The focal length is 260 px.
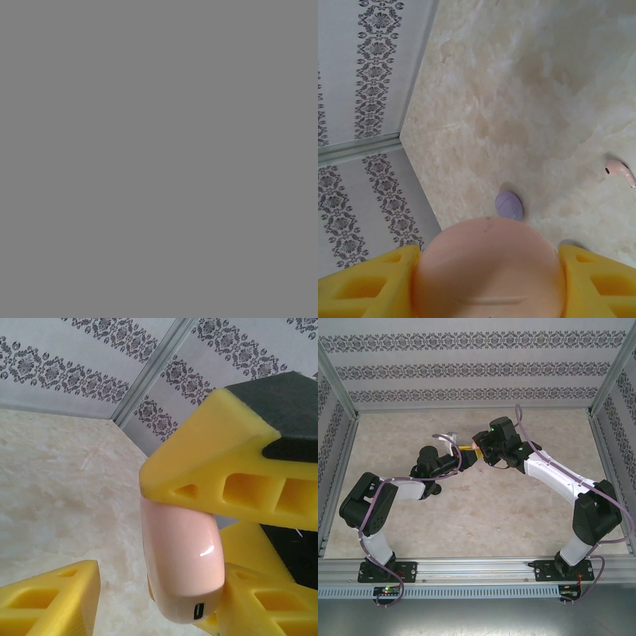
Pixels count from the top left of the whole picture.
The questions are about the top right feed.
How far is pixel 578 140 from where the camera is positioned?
272 millimetres

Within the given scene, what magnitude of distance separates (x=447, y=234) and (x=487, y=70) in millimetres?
317

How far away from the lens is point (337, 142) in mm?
700

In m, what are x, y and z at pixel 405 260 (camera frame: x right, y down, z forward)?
(-0.022, 0.031, 0.080)

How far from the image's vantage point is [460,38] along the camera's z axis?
1.293 ft

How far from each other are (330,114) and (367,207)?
0.249 metres

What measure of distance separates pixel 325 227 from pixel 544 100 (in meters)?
0.604

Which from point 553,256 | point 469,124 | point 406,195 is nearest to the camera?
point 553,256

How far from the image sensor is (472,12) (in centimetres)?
35.6

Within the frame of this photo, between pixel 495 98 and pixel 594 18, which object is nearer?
pixel 594 18

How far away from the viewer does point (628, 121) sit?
0.738ft

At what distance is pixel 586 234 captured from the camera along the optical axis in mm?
295

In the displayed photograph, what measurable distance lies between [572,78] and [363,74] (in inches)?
17.09

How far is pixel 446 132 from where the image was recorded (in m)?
0.508

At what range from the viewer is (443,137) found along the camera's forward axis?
52.3cm

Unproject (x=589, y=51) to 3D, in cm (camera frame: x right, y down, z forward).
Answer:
(10.5, -10.0, 23.8)

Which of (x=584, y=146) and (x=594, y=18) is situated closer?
(x=594, y=18)
